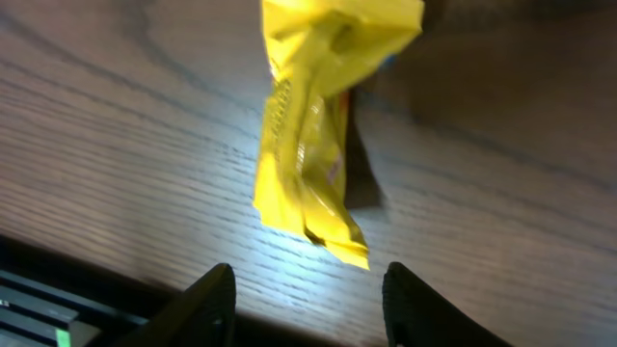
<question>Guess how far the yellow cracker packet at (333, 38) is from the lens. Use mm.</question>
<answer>102mm</answer>
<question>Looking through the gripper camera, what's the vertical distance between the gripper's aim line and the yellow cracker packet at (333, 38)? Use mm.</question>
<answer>up by 69mm</answer>
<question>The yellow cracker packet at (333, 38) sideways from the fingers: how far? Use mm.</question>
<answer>right by 9mm</answer>
